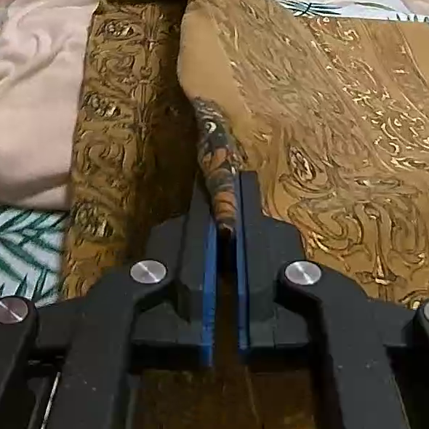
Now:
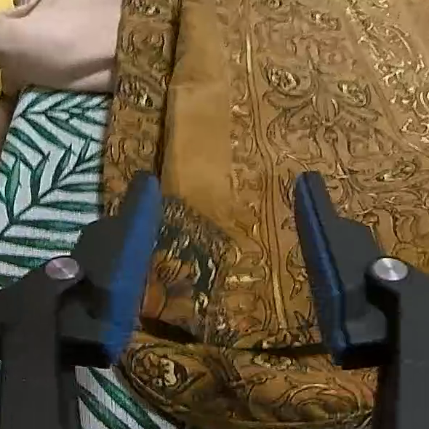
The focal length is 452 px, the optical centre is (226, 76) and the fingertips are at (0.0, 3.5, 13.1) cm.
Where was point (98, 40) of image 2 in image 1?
[49, 149]
